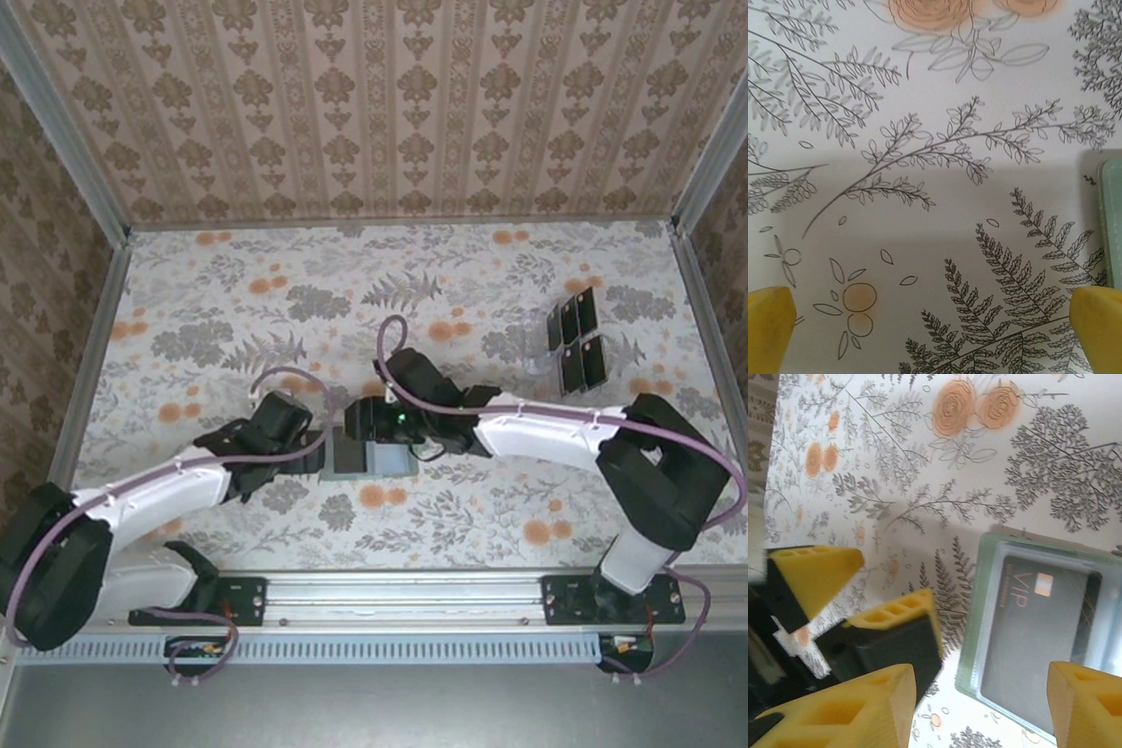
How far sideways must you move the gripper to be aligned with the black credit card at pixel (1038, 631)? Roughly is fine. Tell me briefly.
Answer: Probably 0.03 meters to the right.
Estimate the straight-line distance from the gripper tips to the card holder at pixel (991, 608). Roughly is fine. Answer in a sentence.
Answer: Distance is 0.10 meters.
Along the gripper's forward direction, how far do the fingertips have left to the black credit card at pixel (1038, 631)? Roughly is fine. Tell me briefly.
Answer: Still 0.06 meters.
